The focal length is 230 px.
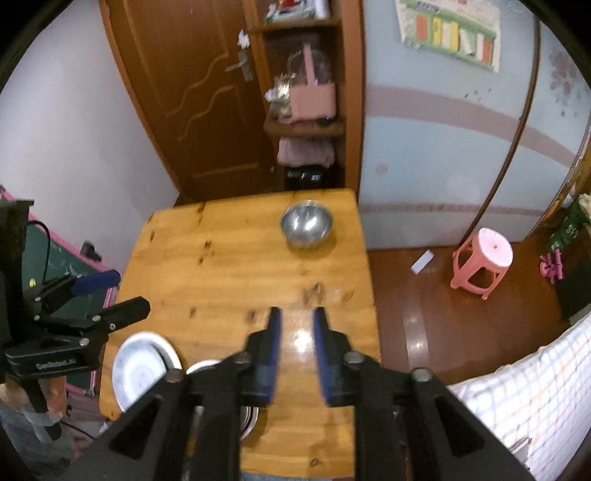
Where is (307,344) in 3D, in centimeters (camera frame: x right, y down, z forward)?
(2.0, 16.1, 38.5)

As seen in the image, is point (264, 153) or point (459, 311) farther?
point (264, 153)

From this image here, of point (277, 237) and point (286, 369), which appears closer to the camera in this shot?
point (286, 369)

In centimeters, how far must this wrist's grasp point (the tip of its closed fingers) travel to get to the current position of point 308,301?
30.7

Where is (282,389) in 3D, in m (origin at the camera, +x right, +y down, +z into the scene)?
(-0.025, 0.234, 0.343)

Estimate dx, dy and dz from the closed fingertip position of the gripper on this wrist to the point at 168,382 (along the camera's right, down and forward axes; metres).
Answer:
(-0.045, 0.007, -0.070)

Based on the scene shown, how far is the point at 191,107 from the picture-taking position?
3.550ft

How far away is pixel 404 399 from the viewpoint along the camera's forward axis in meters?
0.06

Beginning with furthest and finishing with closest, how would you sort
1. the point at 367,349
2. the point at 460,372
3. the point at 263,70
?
the point at 263,70 → the point at 460,372 → the point at 367,349

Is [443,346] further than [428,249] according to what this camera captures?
No

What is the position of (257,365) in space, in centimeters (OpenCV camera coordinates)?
(-1.4, 4.0, 7.5)

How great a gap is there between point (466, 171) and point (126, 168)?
1829 millimetres

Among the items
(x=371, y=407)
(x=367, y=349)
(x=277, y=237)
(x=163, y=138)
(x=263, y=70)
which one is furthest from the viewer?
(x=163, y=138)

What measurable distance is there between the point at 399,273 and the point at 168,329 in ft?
3.71

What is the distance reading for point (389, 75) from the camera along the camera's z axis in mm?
475

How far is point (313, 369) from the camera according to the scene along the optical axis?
35.9 cm

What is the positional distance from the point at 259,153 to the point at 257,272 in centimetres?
120.5

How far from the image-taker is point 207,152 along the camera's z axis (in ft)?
4.56

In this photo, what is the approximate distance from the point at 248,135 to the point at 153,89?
748 millimetres

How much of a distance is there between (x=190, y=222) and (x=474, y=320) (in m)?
1.41

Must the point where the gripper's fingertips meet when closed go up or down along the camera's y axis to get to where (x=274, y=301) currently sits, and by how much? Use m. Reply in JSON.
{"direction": "down", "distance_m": 0.056}

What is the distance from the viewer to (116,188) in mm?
972

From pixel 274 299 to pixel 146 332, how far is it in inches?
12.20

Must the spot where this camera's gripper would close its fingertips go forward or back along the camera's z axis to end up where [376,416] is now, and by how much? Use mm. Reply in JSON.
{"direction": "back", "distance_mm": 80}

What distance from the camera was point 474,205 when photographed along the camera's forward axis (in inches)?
35.06

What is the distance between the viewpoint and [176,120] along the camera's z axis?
1145mm

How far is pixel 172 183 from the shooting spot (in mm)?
1556
